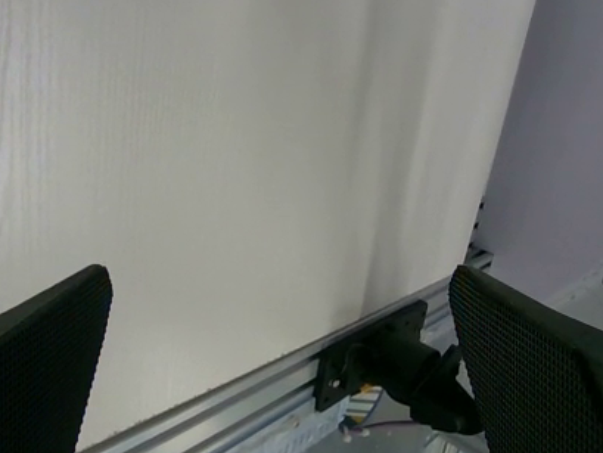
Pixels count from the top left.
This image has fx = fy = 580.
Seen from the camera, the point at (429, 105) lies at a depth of 0.55m.
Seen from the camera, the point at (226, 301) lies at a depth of 0.42m.
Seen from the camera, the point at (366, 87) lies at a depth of 0.46m.
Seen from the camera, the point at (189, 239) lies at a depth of 0.37m.
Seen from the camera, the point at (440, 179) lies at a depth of 0.63m.
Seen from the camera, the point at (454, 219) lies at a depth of 0.70m.
